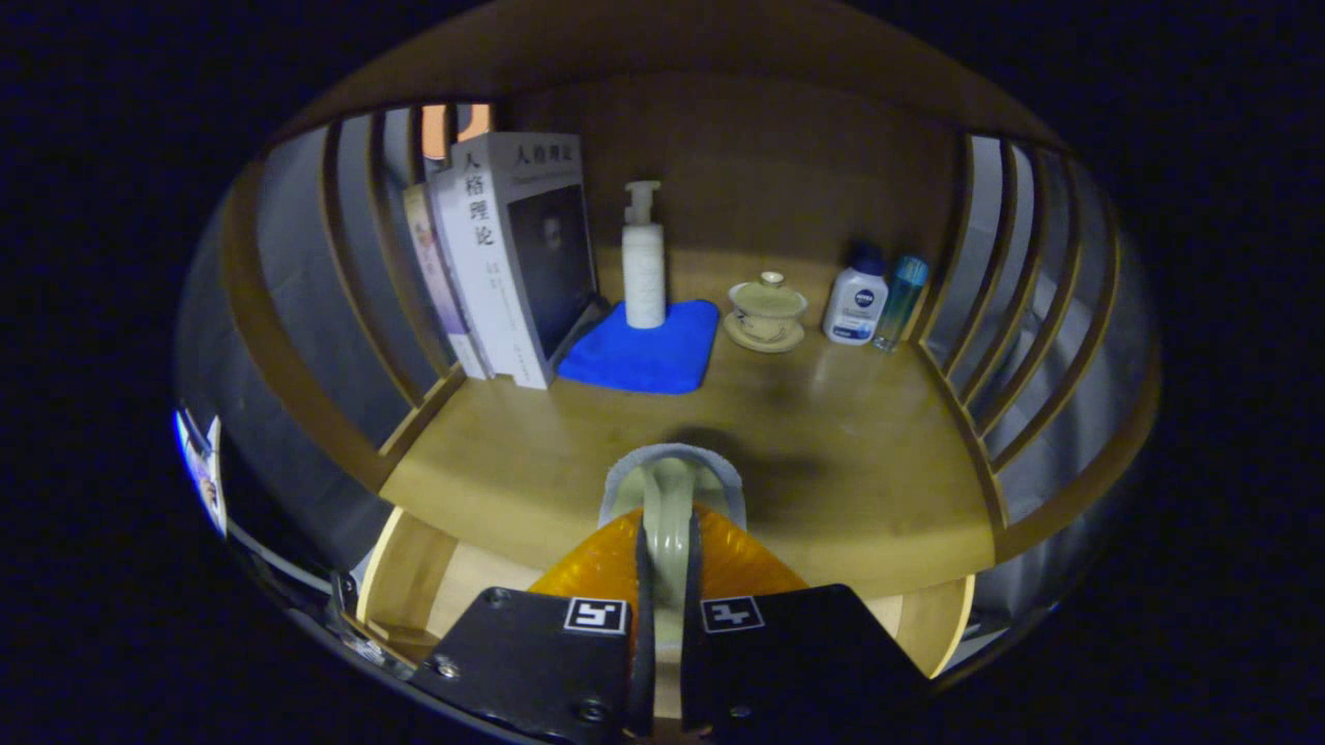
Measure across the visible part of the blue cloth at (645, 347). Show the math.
Actual size: about 13.5 cm
Edges: (572, 347), (711, 347)
Apparent size = 711 - 572 = 139 px
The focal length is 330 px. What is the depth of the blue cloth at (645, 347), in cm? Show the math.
Distance from the camera = focal length * actual size / apparent size = 330 * 13.5 / 139 = 32.1 cm
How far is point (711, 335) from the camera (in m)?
0.351
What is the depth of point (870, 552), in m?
0.163
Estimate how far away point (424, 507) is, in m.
0.188
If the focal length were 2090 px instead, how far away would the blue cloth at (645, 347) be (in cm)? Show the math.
Distance from the camera = focal length * actual size / apparent size = 2090 * 13.5 / 139 = 203.0 cm
